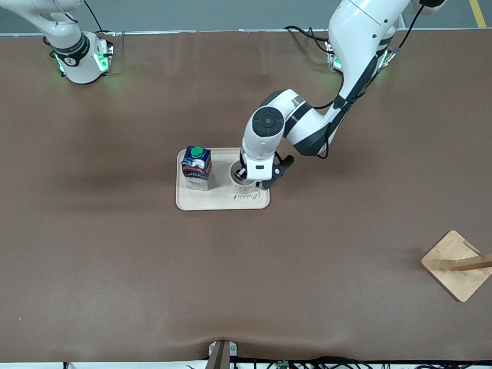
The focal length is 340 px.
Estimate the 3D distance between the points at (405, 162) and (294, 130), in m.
0.597
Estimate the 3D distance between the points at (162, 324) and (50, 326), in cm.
33.0
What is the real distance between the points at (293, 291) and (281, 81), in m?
0.756
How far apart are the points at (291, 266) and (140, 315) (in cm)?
47.5
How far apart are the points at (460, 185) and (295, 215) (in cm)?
56.1
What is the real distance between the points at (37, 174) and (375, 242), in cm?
113.6
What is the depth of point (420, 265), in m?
1.031
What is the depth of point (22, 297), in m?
1.016
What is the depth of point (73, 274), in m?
1.040
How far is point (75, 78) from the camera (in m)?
1.254
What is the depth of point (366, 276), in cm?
101.6
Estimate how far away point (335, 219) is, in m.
1.078
